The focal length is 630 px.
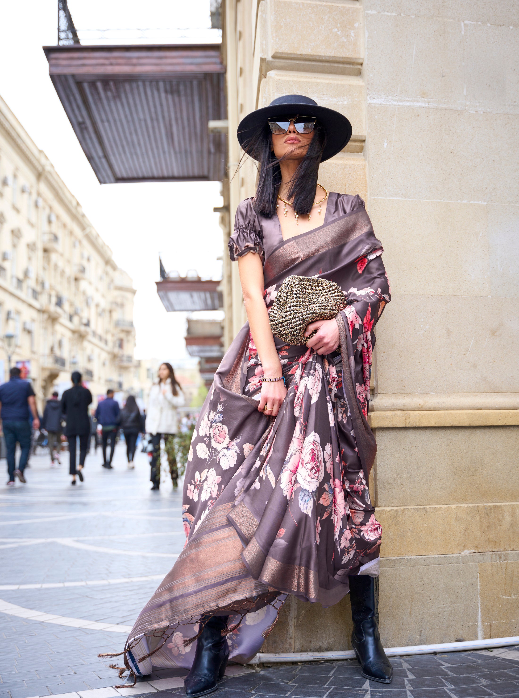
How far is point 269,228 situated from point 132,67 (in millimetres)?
6969

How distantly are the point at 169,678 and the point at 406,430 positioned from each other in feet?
5.04

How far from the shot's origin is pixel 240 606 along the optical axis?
2398 millimetres

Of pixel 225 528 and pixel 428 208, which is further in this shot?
pixel 428 208

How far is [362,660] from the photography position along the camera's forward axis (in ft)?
8.57

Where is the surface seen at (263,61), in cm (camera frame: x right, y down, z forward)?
(2, -147, 321)

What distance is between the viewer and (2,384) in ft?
38.1

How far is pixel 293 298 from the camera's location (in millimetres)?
2518

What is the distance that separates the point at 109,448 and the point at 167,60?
1844 cm

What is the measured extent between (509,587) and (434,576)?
0.40 metres

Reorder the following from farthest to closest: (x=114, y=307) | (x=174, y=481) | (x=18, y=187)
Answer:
1. (x=114, y=307)
2. (x=18, y=187)
3. (x=174, y=481)

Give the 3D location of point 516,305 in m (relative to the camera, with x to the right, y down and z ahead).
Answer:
(1.36, -0.23, 3.33)

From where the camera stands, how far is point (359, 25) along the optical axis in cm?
325

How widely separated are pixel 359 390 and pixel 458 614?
125 centimetres

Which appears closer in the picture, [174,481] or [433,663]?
[433,663]

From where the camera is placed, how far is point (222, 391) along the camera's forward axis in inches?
106

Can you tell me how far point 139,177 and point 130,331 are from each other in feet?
206

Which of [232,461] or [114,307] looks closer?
[232,461]

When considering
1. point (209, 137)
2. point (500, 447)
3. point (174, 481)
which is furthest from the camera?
point (209, 137)

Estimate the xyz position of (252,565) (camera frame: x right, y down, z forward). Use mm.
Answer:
(-27, 793, 2305)

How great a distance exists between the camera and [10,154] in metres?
33.6

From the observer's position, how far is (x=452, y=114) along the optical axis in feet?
10.9

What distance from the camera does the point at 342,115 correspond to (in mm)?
2744
